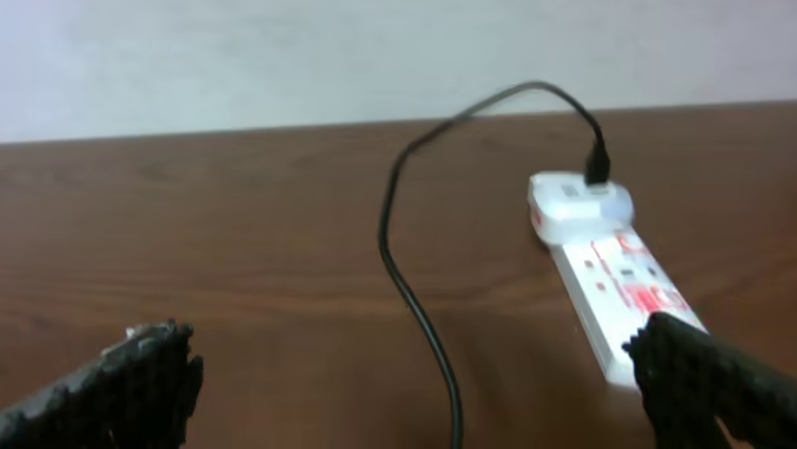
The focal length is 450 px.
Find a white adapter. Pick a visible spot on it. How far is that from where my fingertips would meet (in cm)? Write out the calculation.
Where the fingertips would meet: at (402, 363), depth: about 9.5 cm
White adapter: at (620, 288), depth: about 28.5 cm
Ahead = object depth - fingertip depth = 28.5 - 9.5 = 19.0 cm
Right of the fingertips: about 13.9 cm
Down from the fingertips: about 2.2 cm
Straight-line distance = sqrt(ahead^2 + right^2 + down^2) = sqrt(19.0^2 + 13.9^2 + 2.2^2) = 23.6 cm
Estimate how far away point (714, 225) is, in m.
0.37
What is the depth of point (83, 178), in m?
0.54
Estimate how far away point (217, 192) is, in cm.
48.5
